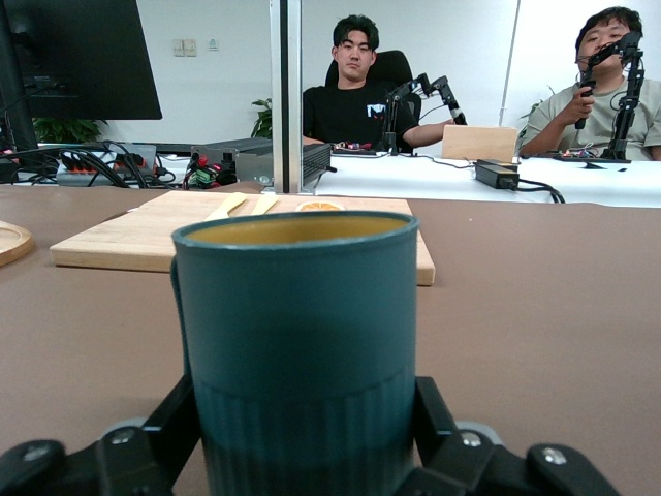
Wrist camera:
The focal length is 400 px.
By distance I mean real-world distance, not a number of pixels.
Say how far the spot at (635, 308) is from the spot at (395, 225). -> The straight-line distance between the spot at (635, 308) and the spot at (395, 225) is 26.5 centimeters.
At which pixel can you see the cup, and how far away, in cm? -> (298, 341), 9.5 centimeters
